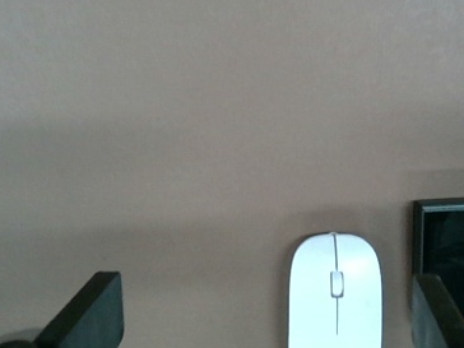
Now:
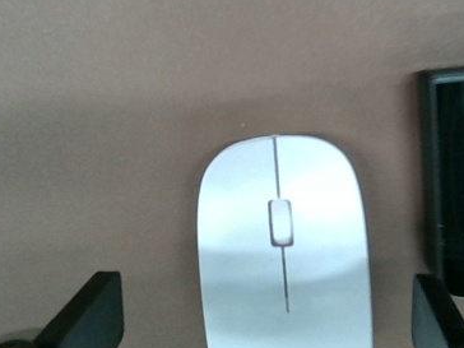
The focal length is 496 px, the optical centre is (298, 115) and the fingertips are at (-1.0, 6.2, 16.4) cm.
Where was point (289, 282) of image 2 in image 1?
[339, 318]
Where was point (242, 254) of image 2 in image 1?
[314, 300]
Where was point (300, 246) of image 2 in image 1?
[346, 298]
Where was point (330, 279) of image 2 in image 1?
[361, 318]
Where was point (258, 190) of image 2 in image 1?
[324, 264]
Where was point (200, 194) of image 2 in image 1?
[292, 264]
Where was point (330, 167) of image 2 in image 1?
[364, 254]
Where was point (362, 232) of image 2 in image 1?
[380, 292]
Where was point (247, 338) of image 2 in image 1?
[313, 347]
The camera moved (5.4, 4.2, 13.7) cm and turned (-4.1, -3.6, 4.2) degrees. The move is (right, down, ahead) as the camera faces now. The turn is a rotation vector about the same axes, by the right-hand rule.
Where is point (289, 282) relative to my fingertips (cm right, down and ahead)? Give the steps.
In image 1: (339, 318)
Lens distortion: small
Corrected for the turn = (339, 318) rotated by (4.1, 3.6, -4.2) degrees = (382, 275)
Disparity in x = 382 − 289 = 93 px
Pixels from centre = 382 − 298 = 84 px
Depth = (focal length × move right − pixels from centre × move ahead) / disparity = (496 × 5.4 − 84 × 13.7) / 93 = (2678.4 − 1150.8) / 93 = 1527.6 / 93 = 16.4 cm
Right of the camera = (x − centre x) × depth / focal length = (289 − 298) × 16.4 / 496 = -0.3 cm
Down from the camera = (y − centre y) × depth / focal length = (282 − 115) × 16.4 / 496 = 5.5 cm
Offset = (right, down, depth) − fingertips = (-0.3, 5.5, 16.4) − (-1.0, 6.2, 16.4) = (0.7, -0.7, 0.0) cm
Between the fingers? yes
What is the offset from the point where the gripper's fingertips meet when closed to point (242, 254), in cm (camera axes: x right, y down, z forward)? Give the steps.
In image 1: (314, 300)
Lens distortion: small
Corrected for the turn = (314, 300) rotated by (4.1, 3.6, -4.2) degrees = (357, 259)
Disparity in x = 357 − 242 = 115 px
Pixels from centre = 357 − 298 = 59 px
Depth = (focal length × move right − pixels from centre × move ahead) / disparity = (496 × 5.4 − 59 × 13.7) / 115 = (2678.4 − 808.3) / 115 = 1870.1 / 115 = 16.3 cm
Right of the camera = (x − centre x) × depth / focal length = (242 − 298) × 16.3 / 496 = -1.8 cm
Down from the camera = (y − centre y) × depth / focal length = (254 − 115) × 16.3 / 496 = 4.6 cm
Offset = (right, down, depth) − fingertips = (-1.8, 4.6, 16.3) − (-1.0, 6.2, 16.4) = (-0.8, -1.6, -0.1) cm
Between the fingers? maybe
